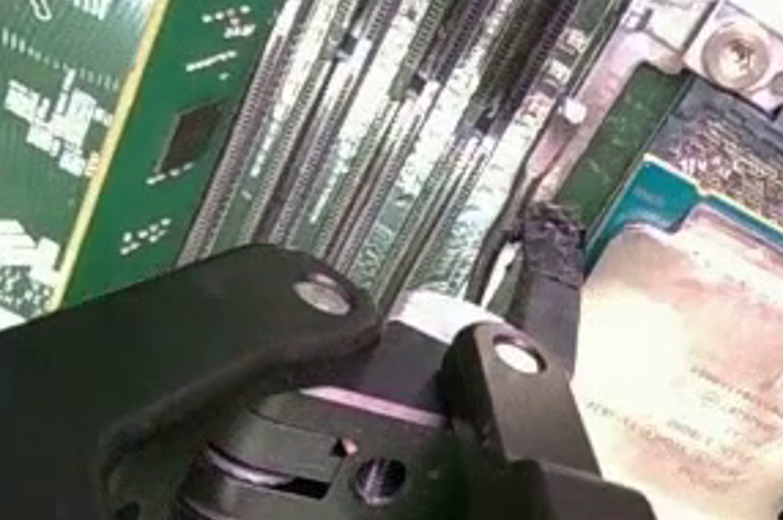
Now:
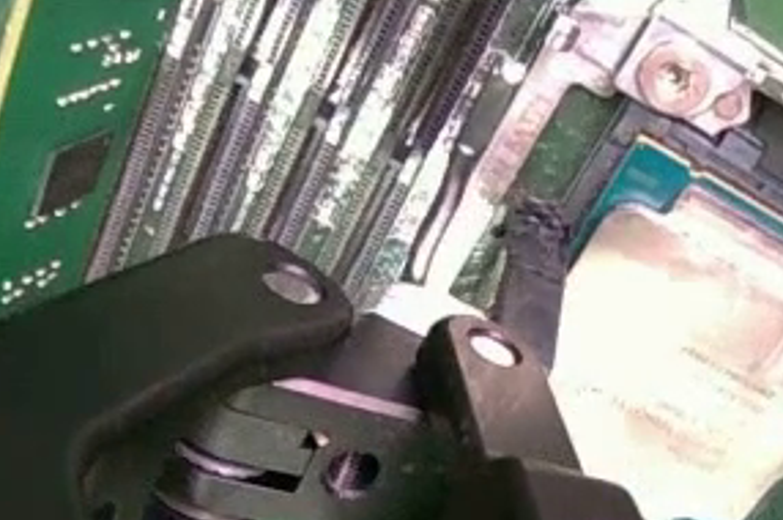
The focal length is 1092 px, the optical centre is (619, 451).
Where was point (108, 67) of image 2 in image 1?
[228, 38]
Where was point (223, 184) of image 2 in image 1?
[318, 152]
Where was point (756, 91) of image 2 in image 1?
out of view
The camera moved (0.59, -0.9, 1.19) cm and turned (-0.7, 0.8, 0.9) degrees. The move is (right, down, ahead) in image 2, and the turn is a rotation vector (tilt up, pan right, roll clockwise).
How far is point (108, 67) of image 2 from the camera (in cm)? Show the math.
Same point in image 1: (228, 38)
Lens distortion: small
Corrected for the turn = (228, 38) rotated by (0.7, -0.8, -0.9) degrees = (202, 27)
Parallax in x = 202 - 108 = 94 px
Pixels from centre = 202 - 619 = -417 px
Depth = (focal length × move right - pixels from centre × move ahead) / parallax = (1092 × 0.59 - (-417) × 1.19) / 94 = (644.28 - (-496.23)) / 94 = 1140.51 / 94 = 12.1 cm
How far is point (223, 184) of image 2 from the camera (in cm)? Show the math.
Same point in image 1: (318, 152)
Lens distortion: small
Corrected for the turn = (318, 152) rotated by (0.7, -0.8, -0.9) degrees = (296, 141)
Parallax in x = 296 - 223 = 73 px
Pixels from centre = 296 - 619 = -323 px
Depth = (focal length × move right - pixels from centre × move ahead) / parallax = (1092 × 0.59 - (-323) × 1.19) / 73 = (644.28 - (-384.37)) / 73 = 1028.65 / 73 = 14.1 cm
